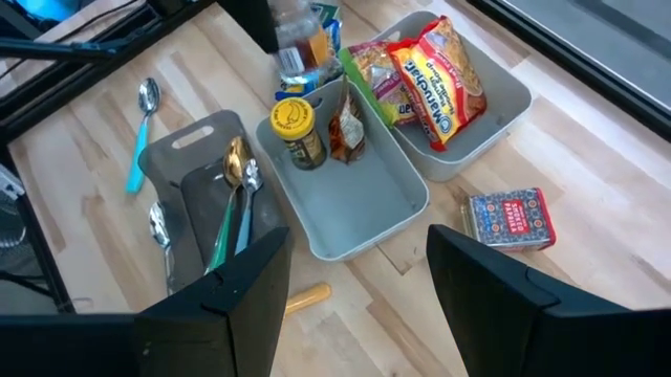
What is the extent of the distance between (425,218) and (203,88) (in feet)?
1.298

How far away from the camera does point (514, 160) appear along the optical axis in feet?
1.430

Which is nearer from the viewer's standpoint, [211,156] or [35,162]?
[211,156]

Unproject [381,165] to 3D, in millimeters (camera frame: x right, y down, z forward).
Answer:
(63, -26, 455)

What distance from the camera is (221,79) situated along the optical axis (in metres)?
0.548

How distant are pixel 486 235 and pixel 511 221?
0.031 meters

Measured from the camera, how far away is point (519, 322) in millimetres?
63

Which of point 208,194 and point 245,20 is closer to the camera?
point 245,20

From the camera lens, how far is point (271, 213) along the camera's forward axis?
0.454 m

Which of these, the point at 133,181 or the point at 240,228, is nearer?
the point at 240,228

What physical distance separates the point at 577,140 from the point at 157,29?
669mm

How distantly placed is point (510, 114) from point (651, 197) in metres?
0.187

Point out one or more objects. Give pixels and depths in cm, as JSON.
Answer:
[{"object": "small red-and-orange sachet", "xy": [346, 134], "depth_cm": 40.5}, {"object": "red-and-yellow noodle packet", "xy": [439, 67], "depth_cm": 39.9}, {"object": "yellow-lidded jar", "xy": [295, 130], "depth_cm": 36.8}, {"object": "light grey bin", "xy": [362, 194], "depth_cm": 44.6}, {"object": "adjoining bin", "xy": [502, 104], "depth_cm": 42.3}]

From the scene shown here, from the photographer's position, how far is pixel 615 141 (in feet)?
1.396

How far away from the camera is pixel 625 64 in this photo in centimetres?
137.3

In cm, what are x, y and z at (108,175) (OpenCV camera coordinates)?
(-34.1, -1.5, 51.4)

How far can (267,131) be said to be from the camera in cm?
42.5

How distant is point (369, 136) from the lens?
0.458 metres
